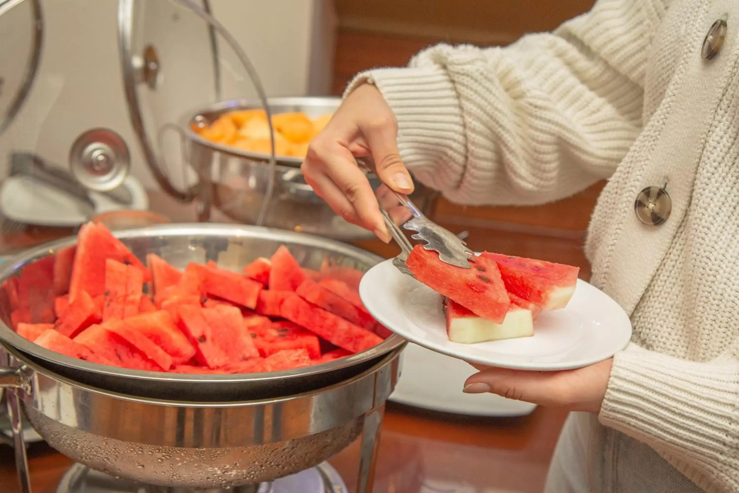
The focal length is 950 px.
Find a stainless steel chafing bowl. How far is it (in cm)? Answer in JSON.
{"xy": [253, 173], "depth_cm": 106.8}
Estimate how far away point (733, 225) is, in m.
0.66
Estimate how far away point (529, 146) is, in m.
0.85
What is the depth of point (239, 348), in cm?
74.8
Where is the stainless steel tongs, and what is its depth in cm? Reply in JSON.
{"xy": [424, 234], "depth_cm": 70.1}
